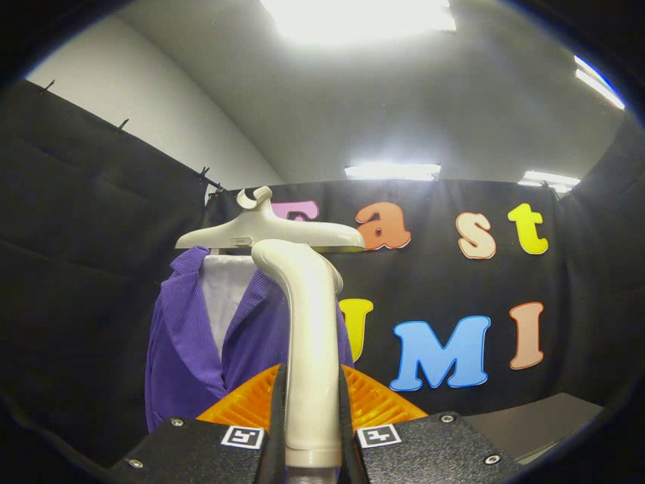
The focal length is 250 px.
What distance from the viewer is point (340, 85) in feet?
6.31

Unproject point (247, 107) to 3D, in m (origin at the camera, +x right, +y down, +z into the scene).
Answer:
(-0.800, -1.732, 2.269)

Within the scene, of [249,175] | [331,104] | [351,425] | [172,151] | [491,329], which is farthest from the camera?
[249,175]

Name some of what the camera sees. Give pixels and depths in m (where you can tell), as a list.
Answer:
- purple jacket (189, 355): 0.283 m
- garment steamer (310, 339): 0.117 m
- black cloth booth wall (68, 280)
- cream hanger (264, 232)

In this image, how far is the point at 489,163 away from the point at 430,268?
2.72 metres

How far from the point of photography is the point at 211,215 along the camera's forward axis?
1.19 meters

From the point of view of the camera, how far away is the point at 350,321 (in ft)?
2.75

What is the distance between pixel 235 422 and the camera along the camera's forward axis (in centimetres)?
6.4

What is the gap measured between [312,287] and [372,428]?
4.00 inches

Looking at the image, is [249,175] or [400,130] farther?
[249,175]

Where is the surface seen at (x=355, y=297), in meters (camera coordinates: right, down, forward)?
(0.122, 0.232, 0.882)

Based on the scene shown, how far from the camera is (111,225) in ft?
2.25

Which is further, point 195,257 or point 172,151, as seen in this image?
point 172,151

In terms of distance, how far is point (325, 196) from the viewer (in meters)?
1.11

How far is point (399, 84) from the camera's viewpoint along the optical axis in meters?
1.78

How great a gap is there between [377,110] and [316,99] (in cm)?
63.7

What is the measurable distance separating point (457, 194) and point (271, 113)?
2286 millimetres

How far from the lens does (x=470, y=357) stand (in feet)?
2.17
